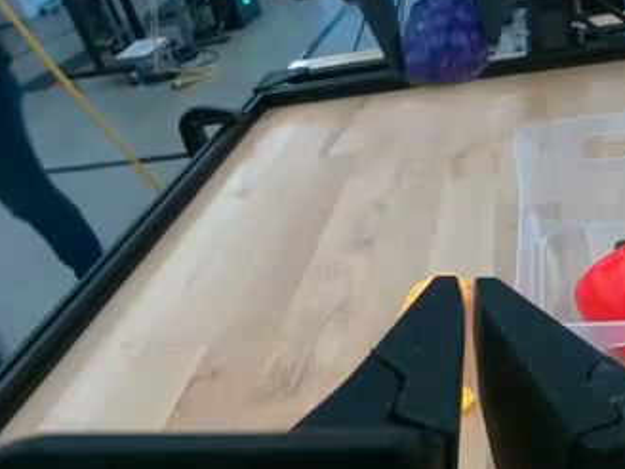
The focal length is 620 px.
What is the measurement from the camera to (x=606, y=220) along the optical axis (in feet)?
1.349

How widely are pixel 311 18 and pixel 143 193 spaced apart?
2540 millimetres

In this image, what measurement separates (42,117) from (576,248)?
4458 mm

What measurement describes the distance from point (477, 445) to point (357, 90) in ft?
1.750

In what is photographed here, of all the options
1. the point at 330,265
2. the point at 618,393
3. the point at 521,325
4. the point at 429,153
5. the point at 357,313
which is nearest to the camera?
the point at 618,393

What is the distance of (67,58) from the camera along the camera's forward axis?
5170 mm

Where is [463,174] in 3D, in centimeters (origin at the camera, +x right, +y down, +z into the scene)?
(13.2, -5.2, 52.1)

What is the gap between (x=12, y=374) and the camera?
1.442 feet

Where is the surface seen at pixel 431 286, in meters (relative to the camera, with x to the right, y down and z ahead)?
(0.020, 0.009, 0.101)

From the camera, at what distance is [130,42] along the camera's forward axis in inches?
194.87

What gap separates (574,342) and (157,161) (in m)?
3.231

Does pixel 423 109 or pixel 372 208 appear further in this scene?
pixel 423 109

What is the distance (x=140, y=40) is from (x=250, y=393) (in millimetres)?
4995

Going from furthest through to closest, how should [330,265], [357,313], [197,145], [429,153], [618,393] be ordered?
[197,145] > [429,153] > [330,265] > [357,313] > [618,393]

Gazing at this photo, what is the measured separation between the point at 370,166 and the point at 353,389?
20.47 inches

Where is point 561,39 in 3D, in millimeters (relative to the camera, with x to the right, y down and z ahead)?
(280, -221, 653)

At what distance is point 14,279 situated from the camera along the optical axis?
2.538m

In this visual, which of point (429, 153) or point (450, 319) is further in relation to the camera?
point (429, 153)

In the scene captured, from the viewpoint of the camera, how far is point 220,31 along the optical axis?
5.157 metres

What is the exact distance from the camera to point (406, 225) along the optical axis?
0.481m

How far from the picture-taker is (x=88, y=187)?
10.418 feet

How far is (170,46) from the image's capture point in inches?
188.90
